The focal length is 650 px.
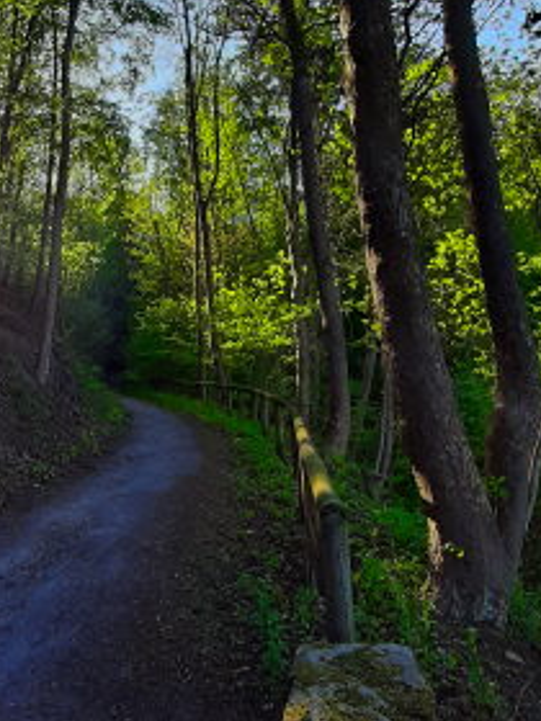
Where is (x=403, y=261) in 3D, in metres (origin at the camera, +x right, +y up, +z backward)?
(0.98, 0.81, -5.29)

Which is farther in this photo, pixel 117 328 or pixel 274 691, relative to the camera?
pixel 117 328

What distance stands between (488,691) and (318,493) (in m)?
1.45

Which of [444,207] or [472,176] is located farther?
[444,207]

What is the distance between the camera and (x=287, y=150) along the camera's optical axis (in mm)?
14996

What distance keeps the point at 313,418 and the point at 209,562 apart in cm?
1230

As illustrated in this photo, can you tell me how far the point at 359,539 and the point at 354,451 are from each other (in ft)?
47.7

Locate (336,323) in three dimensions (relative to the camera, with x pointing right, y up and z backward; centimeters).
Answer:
(90, 63, -1018)

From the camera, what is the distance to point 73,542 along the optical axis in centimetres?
755

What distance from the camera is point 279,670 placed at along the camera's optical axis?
193 inches

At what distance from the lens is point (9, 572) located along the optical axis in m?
6.50

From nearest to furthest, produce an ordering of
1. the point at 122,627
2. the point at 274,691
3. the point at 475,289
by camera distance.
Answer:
the point at 274,691, the point at 122,627, the point at 475,289

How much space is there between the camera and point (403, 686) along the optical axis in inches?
150

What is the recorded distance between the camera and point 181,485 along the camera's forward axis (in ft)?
35.3

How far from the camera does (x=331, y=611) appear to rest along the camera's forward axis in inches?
178

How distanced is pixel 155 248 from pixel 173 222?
6.33ft

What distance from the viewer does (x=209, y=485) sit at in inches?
434

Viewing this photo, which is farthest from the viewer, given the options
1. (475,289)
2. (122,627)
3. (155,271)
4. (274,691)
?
(155,271)

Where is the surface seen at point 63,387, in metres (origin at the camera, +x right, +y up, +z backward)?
(-4.93, -0.59, -14.82)

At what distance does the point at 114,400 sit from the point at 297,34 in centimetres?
1421

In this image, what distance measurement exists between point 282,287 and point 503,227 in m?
12.9

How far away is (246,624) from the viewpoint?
5.76 metres

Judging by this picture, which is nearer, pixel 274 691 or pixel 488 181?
pixel 274 691
